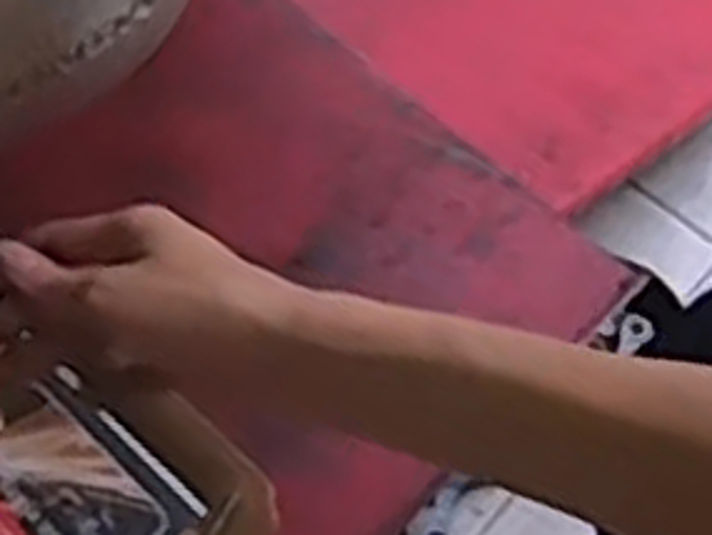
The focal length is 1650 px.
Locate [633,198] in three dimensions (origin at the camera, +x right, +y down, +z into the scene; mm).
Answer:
(204, -51, 1215)

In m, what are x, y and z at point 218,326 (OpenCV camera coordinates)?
(-0.044, 0.019, 0.523)

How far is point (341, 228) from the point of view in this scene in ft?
2.792

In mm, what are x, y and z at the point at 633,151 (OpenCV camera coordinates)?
(183, -77, 1089)

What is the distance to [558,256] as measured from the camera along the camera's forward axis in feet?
2.781

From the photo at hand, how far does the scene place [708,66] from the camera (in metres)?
1.191

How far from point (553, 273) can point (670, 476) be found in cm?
38.9

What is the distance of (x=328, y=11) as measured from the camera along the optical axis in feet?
3.528

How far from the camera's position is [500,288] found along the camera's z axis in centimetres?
83.4

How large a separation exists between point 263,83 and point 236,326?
0.398 metres

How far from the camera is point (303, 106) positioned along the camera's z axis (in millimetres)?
890

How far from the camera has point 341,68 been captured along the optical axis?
905 mm

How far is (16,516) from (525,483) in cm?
30.0

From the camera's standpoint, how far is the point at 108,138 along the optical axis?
35.03 inches

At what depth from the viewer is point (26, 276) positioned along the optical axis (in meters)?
0.585
